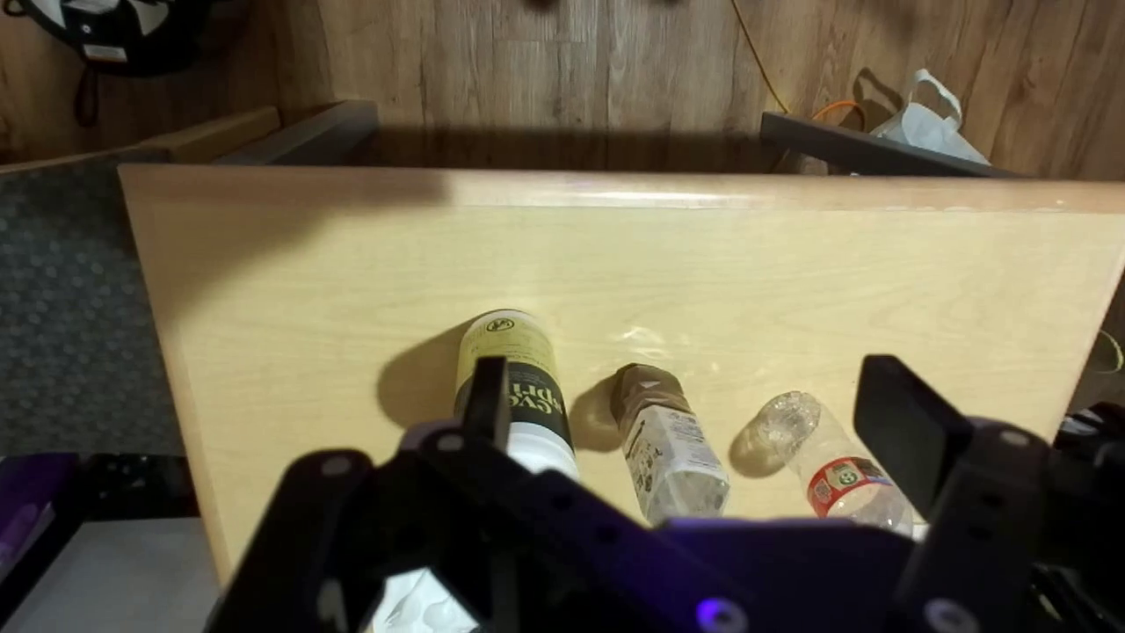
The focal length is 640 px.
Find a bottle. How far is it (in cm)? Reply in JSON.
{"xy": [681, 484], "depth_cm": 46.6}
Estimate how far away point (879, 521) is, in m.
0.500
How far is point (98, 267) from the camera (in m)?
0.808
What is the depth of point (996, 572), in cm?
7.7
